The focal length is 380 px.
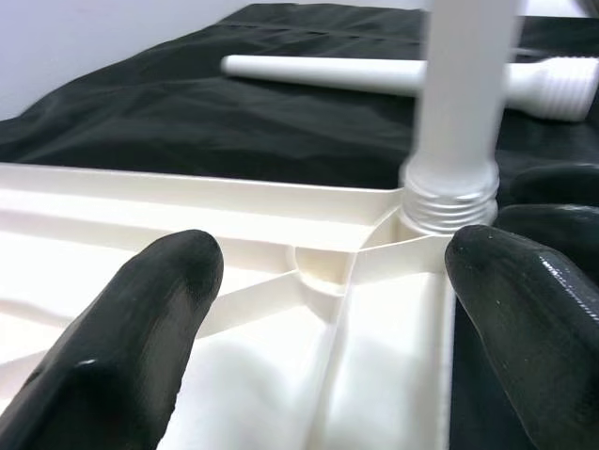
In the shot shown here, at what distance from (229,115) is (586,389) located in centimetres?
36.4

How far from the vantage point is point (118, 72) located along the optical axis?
0.478 metres

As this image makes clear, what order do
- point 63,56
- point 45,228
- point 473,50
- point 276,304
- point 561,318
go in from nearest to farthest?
1. point 561,318
2. point 473,50
3. point 276,304
4. point 45,228
5. point 63,56

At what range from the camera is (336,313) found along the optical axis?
19.9 cm

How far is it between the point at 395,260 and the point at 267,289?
72 millimetres

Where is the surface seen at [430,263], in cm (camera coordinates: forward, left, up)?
(20.6, -7.1, -2.1)

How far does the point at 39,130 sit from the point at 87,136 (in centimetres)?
6.4

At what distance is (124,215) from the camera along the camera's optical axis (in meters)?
0.274

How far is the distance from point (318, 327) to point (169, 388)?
0.134 metres

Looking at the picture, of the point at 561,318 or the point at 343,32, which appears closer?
the point at 561,318

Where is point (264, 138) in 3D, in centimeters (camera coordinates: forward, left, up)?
(34.0, 3.2, 7.7)

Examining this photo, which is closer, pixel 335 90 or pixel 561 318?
pixel 561 318

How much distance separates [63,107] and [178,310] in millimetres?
452

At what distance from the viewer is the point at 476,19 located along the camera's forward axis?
0.153m

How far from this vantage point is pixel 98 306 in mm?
62

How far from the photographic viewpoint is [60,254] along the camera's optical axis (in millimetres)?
272

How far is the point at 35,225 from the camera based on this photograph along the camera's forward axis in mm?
288

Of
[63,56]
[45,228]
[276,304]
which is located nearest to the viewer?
[276,304]

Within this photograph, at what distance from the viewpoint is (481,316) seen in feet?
0.280

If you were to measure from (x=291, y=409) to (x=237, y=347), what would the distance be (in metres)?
0.043

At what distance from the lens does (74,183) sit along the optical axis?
29.6 cm

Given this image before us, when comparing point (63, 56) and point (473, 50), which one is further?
point (63, 56)

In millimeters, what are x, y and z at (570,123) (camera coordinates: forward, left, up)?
(306, -221, 82)
